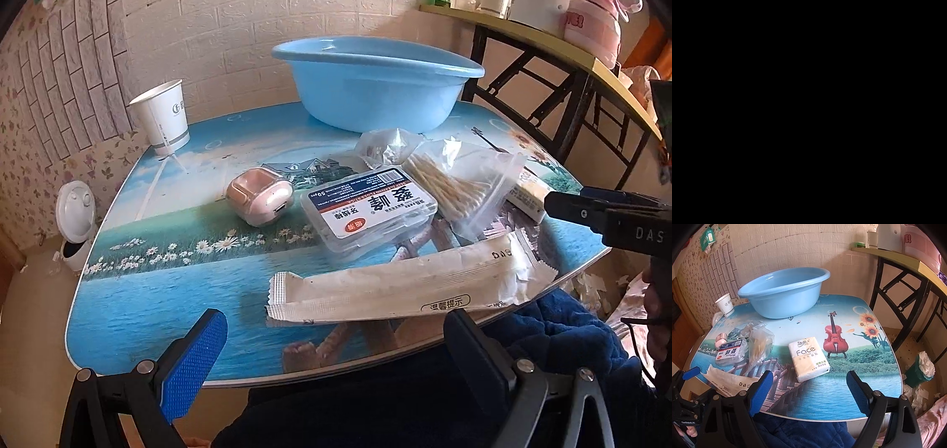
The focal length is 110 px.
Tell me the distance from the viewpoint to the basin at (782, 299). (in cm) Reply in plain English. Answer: The depth is 19 centimeters.
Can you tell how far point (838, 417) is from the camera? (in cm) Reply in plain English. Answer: I'd say 11 centimeters.
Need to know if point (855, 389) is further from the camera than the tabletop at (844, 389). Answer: no
